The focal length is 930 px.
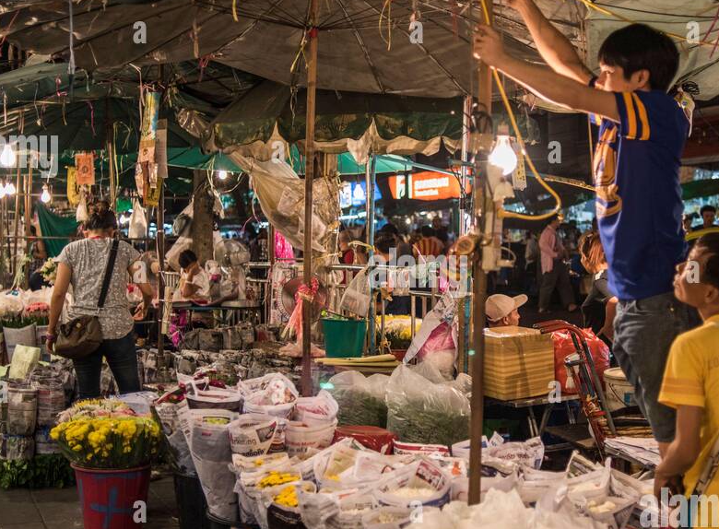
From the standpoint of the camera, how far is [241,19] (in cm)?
712

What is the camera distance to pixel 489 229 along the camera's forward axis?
145 inches

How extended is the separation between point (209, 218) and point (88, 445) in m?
11.1

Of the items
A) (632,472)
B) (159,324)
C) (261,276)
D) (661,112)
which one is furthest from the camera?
(261,276)

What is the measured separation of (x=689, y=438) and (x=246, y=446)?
98.3 inches

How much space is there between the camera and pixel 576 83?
124 inches

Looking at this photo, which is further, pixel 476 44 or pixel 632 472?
pixel 632 472

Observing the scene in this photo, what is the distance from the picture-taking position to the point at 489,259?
11.8ft

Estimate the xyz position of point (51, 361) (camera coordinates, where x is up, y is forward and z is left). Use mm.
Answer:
(-954, 9238, 2994)

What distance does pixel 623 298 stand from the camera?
3454mm

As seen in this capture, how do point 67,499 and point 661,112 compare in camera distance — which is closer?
point 661,112

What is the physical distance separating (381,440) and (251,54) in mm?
4389

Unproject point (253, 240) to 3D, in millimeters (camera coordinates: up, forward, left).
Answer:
(605, 23845, 2652)

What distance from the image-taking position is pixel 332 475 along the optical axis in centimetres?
437

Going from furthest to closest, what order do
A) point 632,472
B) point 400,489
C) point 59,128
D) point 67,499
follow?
point 59,128 > point 67,499 > point 632,472 > point 400,489

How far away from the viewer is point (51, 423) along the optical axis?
25.7ft

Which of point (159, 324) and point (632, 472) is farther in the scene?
point (159, 324)

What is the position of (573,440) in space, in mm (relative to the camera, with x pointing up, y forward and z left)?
(-1582, 8227, -1933)

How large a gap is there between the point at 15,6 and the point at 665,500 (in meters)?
4.84

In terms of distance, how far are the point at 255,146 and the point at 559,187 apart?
16259mm

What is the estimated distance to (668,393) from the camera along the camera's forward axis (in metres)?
3.07

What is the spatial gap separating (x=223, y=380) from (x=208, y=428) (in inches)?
102

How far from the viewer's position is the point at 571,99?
3145 mm
